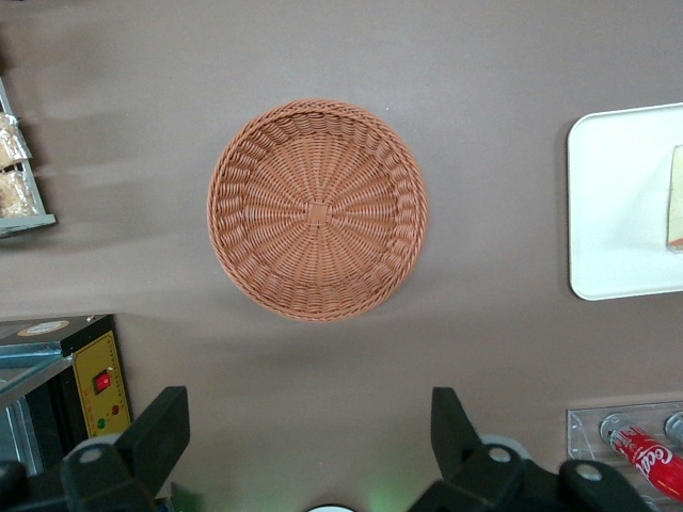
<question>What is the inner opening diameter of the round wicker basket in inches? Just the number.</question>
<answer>11</answer>
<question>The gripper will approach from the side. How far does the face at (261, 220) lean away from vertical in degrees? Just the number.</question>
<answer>89</answer>
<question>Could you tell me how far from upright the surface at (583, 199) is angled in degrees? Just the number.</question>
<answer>90</answer>
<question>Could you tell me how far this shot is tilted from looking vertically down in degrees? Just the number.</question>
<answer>10</answer>
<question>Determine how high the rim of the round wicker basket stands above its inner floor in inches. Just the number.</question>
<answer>2</answer>
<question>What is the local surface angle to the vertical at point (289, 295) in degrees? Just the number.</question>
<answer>38</answer>
